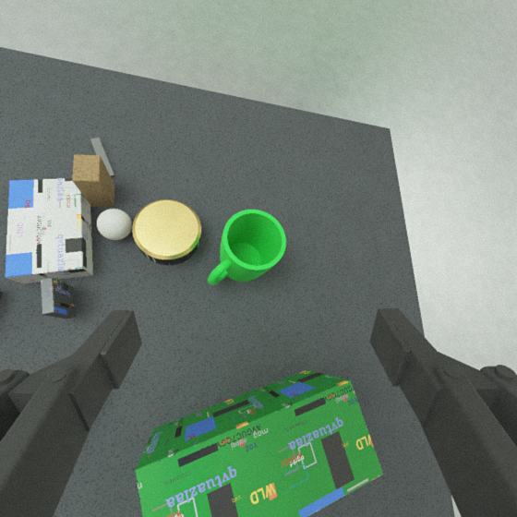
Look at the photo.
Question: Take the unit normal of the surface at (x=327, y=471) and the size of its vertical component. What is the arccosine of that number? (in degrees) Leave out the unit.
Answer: 0

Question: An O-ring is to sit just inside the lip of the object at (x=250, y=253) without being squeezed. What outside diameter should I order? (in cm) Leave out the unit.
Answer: 6.5

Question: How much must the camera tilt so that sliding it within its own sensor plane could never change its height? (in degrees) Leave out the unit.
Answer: 22

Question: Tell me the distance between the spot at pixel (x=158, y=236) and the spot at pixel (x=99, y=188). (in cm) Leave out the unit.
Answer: 9.0

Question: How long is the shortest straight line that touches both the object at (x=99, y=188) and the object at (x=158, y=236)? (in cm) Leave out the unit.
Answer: 4.4

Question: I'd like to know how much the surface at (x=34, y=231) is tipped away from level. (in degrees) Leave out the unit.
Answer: 0

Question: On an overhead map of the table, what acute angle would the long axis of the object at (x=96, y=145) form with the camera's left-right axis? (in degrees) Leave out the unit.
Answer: 64

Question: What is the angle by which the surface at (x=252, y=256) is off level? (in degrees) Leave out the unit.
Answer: 0

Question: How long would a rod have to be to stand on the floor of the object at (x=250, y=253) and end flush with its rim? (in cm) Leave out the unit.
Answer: 8.6

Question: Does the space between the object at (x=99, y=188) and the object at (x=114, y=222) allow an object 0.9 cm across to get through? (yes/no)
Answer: Yes

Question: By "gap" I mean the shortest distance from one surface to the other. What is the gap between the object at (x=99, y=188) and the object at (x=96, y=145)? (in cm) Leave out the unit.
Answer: 0.8

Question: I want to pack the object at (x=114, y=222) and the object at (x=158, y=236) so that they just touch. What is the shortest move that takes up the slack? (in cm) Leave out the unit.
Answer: 0.4

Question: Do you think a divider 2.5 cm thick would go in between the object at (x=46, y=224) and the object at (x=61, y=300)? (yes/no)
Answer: No

